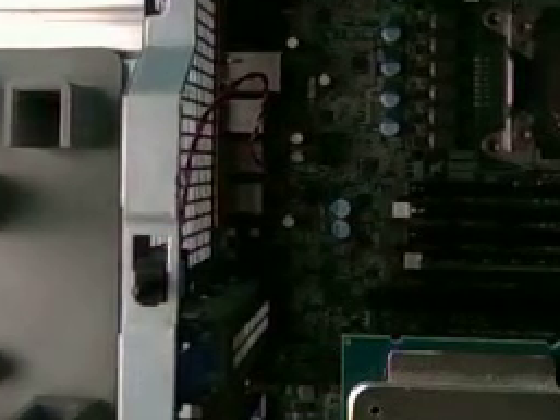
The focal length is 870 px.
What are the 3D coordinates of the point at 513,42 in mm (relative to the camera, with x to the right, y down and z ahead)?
(101, -73, 366)

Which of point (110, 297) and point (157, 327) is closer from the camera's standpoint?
point (157, 327)

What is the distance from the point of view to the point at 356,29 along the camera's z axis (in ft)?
1.243

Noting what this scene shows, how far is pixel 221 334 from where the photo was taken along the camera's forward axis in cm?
28.6

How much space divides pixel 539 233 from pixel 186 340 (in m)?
0.169

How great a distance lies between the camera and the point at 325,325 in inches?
15.30

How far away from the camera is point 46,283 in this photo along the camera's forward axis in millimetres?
423

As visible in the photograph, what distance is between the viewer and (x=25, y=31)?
422 millimetres

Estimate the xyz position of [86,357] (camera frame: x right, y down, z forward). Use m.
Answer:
(-0.093, 0.070, 0.423)

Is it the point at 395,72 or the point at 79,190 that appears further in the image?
the point at 79,190

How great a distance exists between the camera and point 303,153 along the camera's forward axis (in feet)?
1.248

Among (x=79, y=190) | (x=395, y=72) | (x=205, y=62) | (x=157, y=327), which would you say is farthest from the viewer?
(x=79, y=190)

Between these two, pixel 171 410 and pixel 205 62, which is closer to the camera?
pixel 171 410

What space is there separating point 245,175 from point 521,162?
0.393 ft

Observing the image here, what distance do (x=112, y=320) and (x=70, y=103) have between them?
0.109m

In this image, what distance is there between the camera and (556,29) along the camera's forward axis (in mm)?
366

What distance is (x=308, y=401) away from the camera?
0.391 m

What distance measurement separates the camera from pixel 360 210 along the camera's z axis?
0.382 metres

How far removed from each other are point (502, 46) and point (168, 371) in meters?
0.213

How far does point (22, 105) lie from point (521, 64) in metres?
0.221

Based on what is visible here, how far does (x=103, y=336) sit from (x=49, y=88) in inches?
4.83

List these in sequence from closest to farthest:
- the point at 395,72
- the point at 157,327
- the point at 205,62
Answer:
the point at 157,327, the point at 205,62, the point at 395,72

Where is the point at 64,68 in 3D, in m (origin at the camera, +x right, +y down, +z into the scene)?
(-0.104, -0.069, 0.415)
